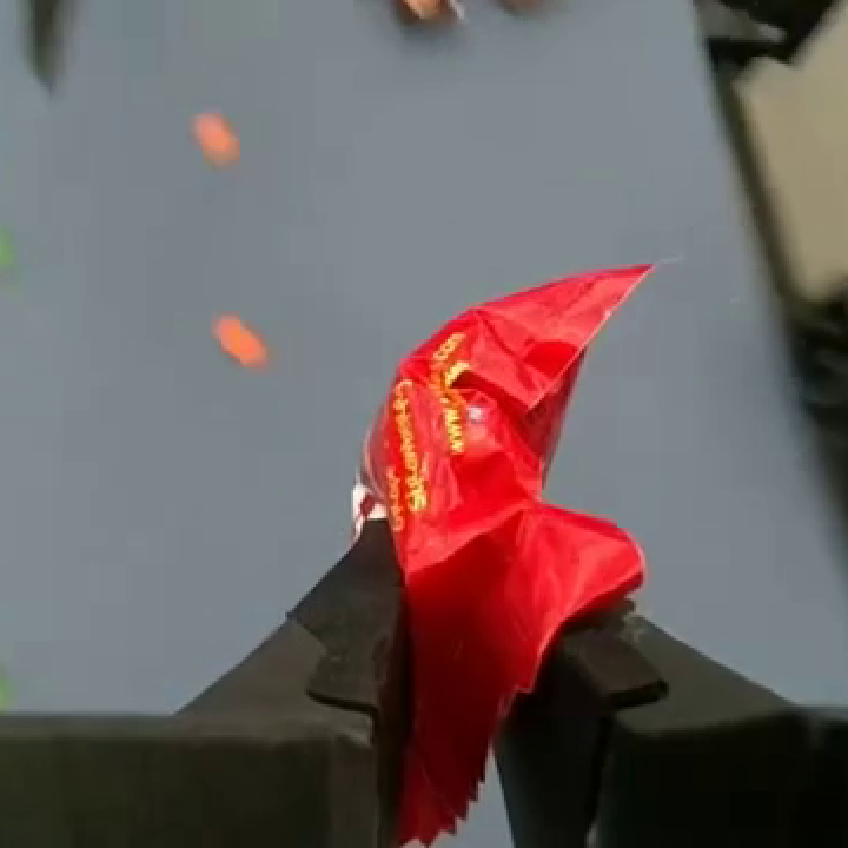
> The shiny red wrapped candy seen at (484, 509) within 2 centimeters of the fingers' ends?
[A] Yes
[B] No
B
